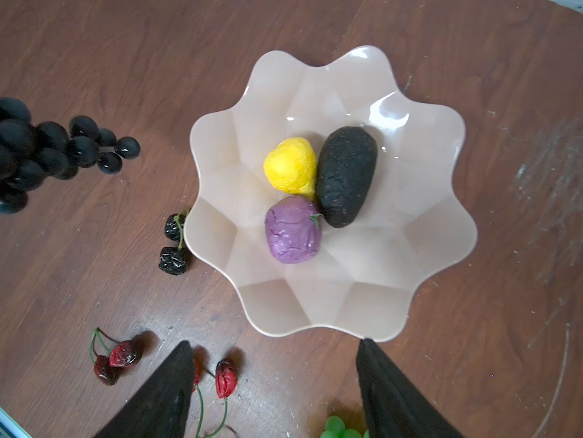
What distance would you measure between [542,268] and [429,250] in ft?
0.47

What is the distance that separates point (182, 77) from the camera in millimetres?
312

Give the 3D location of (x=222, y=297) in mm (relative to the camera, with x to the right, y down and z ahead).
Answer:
(-77, 81, 270)

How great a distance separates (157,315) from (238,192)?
0.16 meters

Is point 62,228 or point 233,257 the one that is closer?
point 233,257

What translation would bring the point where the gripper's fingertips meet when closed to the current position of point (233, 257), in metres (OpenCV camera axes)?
(-0.050, -0.014, 0.137)

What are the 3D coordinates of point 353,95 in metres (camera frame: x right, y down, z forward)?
(0.062, -0.118, 0.253)

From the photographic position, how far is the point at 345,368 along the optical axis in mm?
256

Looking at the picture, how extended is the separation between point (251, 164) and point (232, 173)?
2.7 centimetres

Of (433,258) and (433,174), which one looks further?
(433,174)

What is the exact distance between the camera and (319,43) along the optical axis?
31.1 centimetres

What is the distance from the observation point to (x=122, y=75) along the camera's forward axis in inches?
12.45

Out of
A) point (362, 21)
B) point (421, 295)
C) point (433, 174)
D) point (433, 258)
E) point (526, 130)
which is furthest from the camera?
point (362, 21)

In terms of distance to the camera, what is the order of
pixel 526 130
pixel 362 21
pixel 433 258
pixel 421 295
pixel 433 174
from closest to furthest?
pixel 433 258 → pixel 433 174 → pixel 421 295 → pixel 526 130 → pixel 362 21

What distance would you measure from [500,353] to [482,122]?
0.746ft

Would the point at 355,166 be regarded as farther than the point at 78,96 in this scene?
No

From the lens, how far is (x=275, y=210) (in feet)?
0.75

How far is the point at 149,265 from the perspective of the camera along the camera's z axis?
0.28 m

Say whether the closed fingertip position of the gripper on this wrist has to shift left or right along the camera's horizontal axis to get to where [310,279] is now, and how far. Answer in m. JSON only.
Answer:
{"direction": "right", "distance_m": 0.025}

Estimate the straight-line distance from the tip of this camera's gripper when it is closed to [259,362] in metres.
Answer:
0.19

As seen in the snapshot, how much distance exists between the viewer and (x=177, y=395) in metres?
0.08

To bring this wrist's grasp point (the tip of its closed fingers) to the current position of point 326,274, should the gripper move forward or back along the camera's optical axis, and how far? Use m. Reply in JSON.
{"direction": "forward", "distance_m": 0.152}

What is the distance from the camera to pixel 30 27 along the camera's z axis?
0.34 metres

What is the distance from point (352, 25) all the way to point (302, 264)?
0.29 meters

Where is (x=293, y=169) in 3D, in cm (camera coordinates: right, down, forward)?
(0.1, -4.3, 23.0)

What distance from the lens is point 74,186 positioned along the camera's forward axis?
296 millimetres

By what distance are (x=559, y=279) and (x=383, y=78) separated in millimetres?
257
